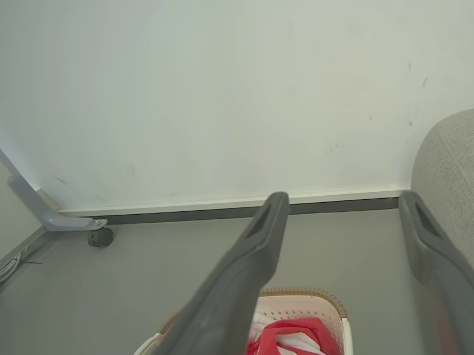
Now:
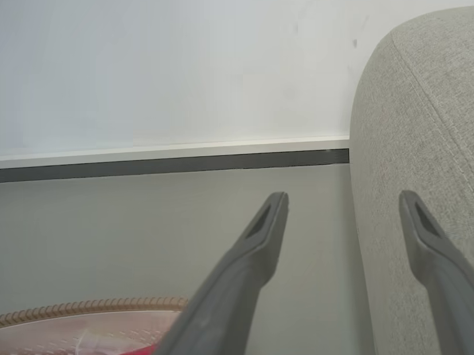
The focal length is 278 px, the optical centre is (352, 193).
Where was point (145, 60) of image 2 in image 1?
[274, 142]
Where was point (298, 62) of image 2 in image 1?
[372, 138]
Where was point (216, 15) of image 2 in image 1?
[322, 114]
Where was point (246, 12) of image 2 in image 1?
[341, 111]
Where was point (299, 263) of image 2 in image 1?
[375, 279]
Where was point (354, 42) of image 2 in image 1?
[411, 124]
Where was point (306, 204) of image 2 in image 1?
[377, 237]
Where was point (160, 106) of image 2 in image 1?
[278, 170]
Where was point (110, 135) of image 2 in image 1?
[241, 190]
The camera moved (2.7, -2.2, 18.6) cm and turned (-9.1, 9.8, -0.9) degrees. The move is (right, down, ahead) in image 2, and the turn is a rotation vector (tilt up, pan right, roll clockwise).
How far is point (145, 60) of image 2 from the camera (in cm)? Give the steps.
In image 1: (274, 142)
Lens distortion: too large to triangulate
Depth by eye ≈ 42.9 cm
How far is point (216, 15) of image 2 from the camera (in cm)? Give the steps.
In image 1: (322, 114)
Lens distortion: too large to triangulate
Depth by eye ≈ 39.5 cm
